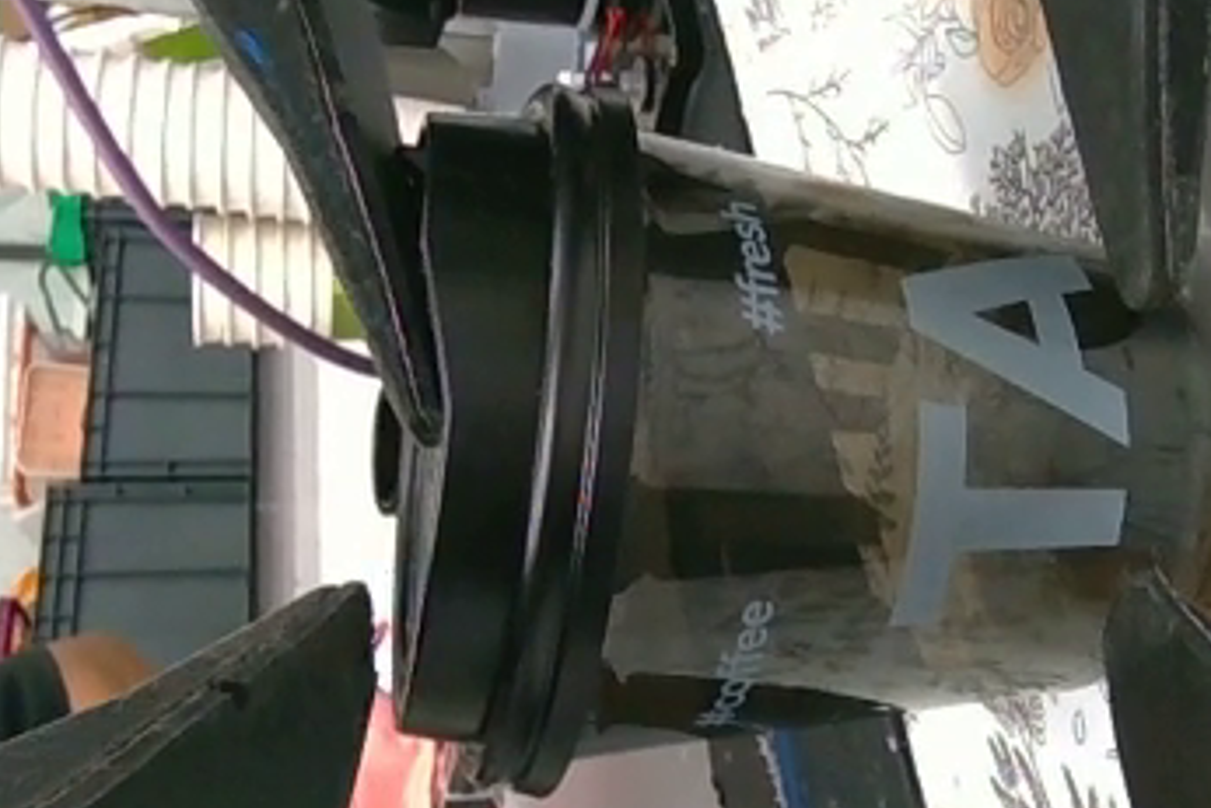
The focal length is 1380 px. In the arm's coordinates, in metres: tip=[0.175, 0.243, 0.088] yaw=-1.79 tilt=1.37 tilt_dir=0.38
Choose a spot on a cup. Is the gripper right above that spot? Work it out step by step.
Cup: pixel (859, 477)
Spot straight below the gripper: (741, 611)
Offset right in the image ≈ 0.002 m
Offset up in the image ≈ 0.015 m
Image right, in the arm's axes = (cos(yaw), sin(yaw)) = (cos(-1.79), sin(-1.79)) = (-0.217, -0.976)
Image up, in the arm's axes = (-sin(yaw), cos(yaw)) = (0.976, -0.217)
Move = offset right · image right + offset up · image up = 0.002 · (-0.217, -0.976) + 0.015 · (0.976, -0.217) = (0.014, -0.005) m
New position = tip + move = (0.175, 0.243) + (0.014, -0.005) = (0.189, 0.238) m
Distance to move = √(0.014² + (-0.005)²) = 0.015 m
Lined up (within 0.02 m)? 0.015 < 0.02, so yes
